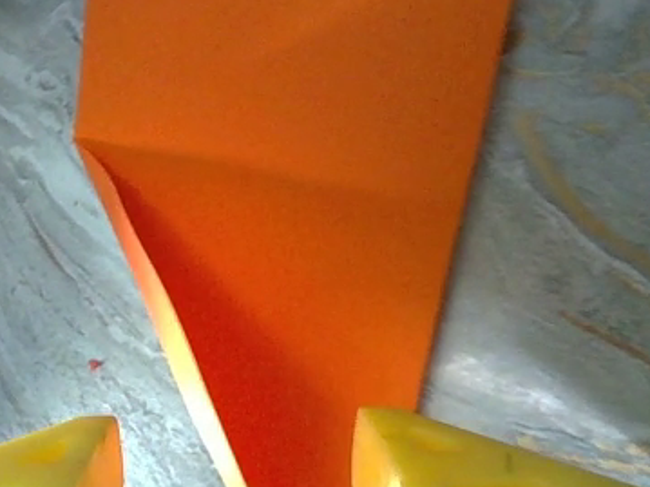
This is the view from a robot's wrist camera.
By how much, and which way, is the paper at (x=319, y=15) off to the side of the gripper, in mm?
right: 14 millimetres
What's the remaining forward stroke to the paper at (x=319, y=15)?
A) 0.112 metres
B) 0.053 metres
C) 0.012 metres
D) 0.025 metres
B
